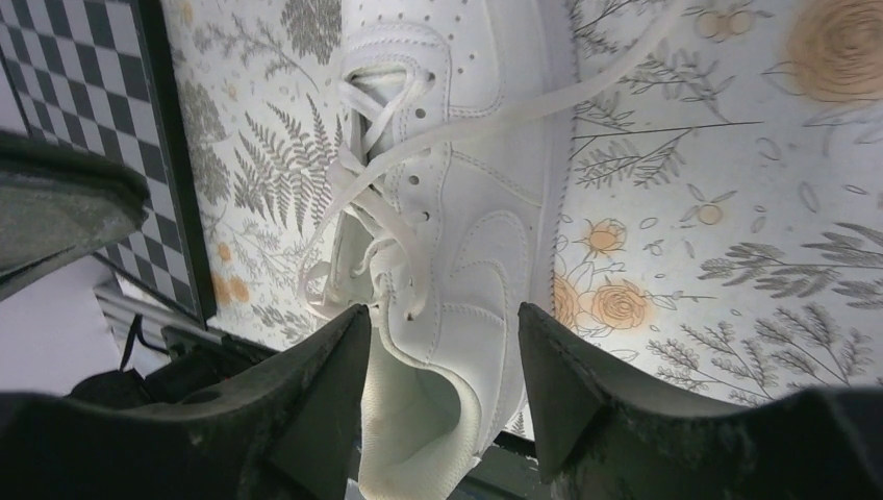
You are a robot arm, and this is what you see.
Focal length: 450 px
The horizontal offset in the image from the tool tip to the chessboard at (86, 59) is 13 inches to the left.
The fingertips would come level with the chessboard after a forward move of 12 inches.
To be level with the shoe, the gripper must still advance 3 inches.
